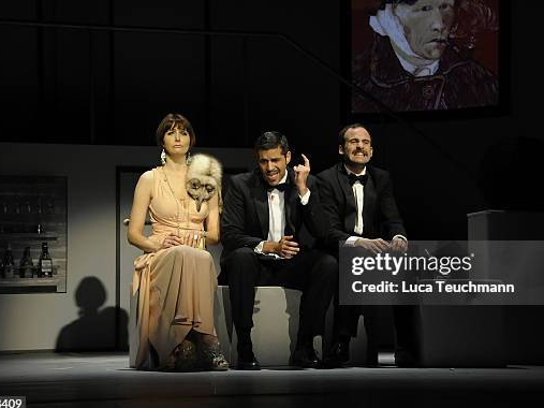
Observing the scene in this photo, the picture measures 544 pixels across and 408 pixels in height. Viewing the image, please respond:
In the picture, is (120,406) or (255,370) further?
(255,370)

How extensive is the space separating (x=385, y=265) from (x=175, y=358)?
3.57 feet

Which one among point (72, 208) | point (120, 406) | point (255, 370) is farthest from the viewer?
point (72, 208)

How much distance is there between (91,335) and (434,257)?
4422 millimetres

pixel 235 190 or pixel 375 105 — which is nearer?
pixel 235 190

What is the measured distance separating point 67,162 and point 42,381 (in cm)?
605

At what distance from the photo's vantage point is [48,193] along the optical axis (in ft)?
48.5

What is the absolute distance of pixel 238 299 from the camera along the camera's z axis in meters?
10.2

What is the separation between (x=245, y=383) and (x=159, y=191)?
270cm

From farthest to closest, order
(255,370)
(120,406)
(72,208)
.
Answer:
(72,208), (255,370), (120,406)

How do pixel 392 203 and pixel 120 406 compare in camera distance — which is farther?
pixel 392 203

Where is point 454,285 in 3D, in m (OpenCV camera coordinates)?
(0.84, 0.37, 10.43)

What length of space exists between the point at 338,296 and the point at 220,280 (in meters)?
0.70

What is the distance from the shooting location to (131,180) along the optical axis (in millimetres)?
15081

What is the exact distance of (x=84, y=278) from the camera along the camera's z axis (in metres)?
14.7

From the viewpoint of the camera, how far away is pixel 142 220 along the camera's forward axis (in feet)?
35.9

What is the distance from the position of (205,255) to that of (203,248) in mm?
517

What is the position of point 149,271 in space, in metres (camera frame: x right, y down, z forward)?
(-0.57, 0.31, 10.55)

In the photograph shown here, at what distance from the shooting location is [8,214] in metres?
14.7

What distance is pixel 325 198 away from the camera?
1087cm

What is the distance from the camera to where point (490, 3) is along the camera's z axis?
16149mm

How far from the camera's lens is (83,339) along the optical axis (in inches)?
575

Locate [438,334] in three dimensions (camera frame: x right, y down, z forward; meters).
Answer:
(0.75, 0.59, 10.31)
